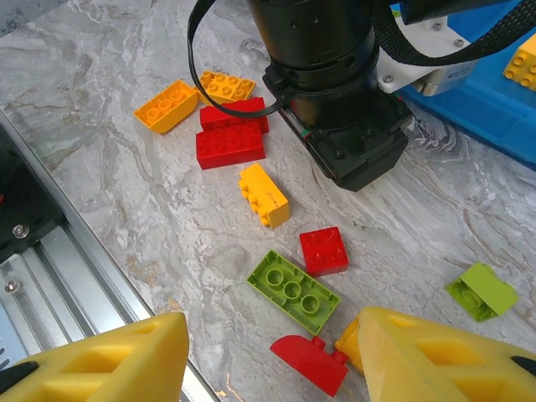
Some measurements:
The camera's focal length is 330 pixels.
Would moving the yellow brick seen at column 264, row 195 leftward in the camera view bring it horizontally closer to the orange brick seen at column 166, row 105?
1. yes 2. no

1.

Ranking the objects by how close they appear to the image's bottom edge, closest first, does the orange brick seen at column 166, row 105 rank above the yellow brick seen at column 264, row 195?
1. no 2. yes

1.

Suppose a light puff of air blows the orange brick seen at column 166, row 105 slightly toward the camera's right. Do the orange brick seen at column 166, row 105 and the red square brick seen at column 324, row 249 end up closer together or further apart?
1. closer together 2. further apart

1.

